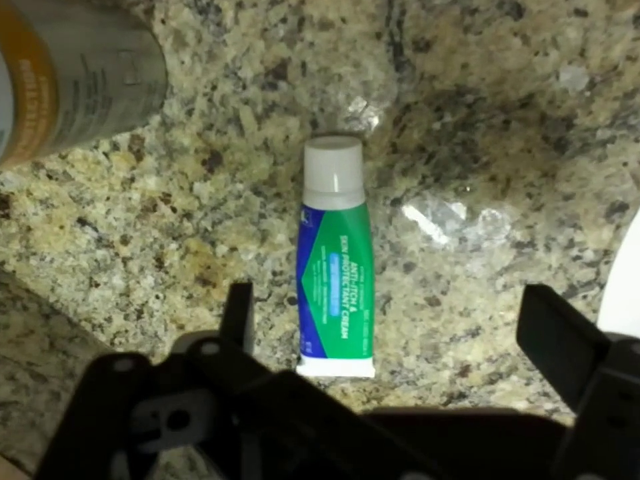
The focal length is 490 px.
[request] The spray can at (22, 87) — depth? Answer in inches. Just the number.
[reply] 4.7
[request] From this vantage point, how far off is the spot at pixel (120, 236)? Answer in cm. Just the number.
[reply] 22.8
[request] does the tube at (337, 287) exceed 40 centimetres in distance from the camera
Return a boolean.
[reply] false
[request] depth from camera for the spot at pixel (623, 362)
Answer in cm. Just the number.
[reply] 11.2
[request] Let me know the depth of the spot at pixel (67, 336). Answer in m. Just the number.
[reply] 0.237
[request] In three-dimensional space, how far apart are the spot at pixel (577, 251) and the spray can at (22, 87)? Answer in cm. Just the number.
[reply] 20.1
